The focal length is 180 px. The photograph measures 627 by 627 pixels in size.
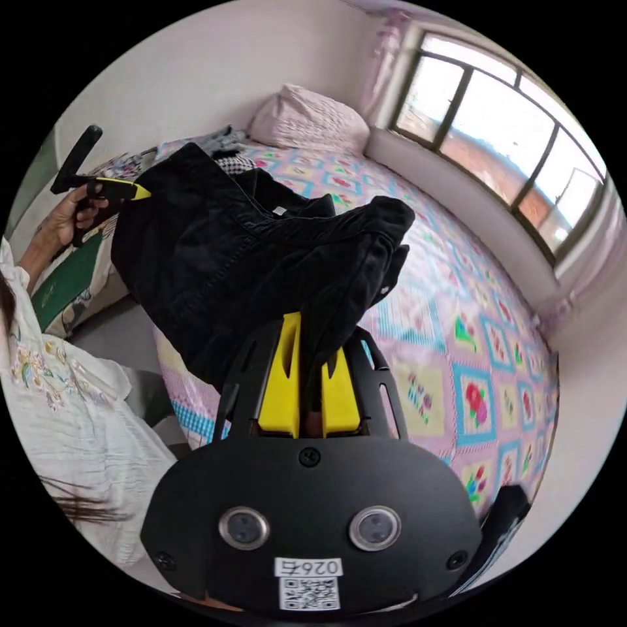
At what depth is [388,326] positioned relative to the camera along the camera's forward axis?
511 mm

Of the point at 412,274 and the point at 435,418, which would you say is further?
the point at 412,274

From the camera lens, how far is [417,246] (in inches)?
30.92

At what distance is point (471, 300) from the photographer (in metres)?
0.705

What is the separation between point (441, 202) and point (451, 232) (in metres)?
0.672

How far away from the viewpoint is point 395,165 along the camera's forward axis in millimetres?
1496

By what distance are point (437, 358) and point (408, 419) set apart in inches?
9.04

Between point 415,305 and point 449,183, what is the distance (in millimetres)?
1683

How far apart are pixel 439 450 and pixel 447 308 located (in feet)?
1.705

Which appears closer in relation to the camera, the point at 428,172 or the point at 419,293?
the point at 419,293

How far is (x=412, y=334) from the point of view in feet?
1.696

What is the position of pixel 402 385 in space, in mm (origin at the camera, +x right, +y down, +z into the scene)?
(235, 177, 431)

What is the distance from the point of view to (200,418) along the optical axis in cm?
27.6

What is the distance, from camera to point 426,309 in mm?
589

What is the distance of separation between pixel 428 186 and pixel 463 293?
1.467 meters

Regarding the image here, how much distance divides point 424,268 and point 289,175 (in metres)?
0.917

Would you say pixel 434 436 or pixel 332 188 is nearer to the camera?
pixel 434 436

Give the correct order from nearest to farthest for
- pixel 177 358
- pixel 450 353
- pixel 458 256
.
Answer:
pixel 177 358 < pixel 450 353 < pixel 458 256

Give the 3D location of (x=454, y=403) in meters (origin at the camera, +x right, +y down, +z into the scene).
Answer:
(0.438, 0.265, 0.433)

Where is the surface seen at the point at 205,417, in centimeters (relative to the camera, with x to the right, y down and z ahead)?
(-19.9, 18.4, 28.0)

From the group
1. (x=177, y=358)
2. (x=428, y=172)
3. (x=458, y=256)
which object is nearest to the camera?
(x=177, y=358)

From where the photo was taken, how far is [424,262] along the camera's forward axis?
73.0 centimetres

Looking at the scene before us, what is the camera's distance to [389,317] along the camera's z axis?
52.7cm
